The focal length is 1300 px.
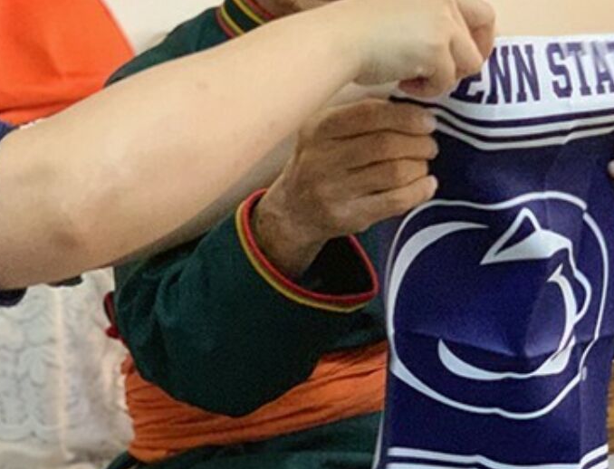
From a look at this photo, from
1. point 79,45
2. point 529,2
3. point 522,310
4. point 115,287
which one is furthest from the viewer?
point 529,2

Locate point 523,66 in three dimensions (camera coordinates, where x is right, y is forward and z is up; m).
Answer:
(0.16, 0.94, 0.12)

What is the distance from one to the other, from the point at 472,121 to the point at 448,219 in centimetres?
9

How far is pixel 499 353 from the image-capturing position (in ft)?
3.23

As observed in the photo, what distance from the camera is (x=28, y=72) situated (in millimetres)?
1786

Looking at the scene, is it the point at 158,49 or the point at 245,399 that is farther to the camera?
the point at 158,49

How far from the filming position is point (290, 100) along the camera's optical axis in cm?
72

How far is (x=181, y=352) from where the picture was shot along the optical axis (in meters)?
1.13

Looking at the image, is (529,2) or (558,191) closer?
(558,191)

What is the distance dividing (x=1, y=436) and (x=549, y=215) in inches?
36.8

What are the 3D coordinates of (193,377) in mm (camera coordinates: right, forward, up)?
(-98, 1131, -123)

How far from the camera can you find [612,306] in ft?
3.44

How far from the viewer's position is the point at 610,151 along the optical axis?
40.1 inches

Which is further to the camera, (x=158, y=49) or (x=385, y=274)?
(x=158, y=49)

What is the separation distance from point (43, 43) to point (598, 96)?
3.38ft

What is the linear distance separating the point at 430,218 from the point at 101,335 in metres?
0.86

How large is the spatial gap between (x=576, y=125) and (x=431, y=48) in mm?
237

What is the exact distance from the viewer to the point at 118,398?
5.82ft

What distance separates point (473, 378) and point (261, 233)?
21 centimetres

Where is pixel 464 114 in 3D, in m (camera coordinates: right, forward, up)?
(0.11, 0.94, 0.09)

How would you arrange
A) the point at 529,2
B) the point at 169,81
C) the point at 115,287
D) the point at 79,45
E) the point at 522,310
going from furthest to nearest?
the point at 529,2 > the point at 79,45 > the point at 115,287 > the point at 522,310 > the point at 169,81

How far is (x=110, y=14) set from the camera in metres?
1.99

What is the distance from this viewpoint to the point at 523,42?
0.95 metres
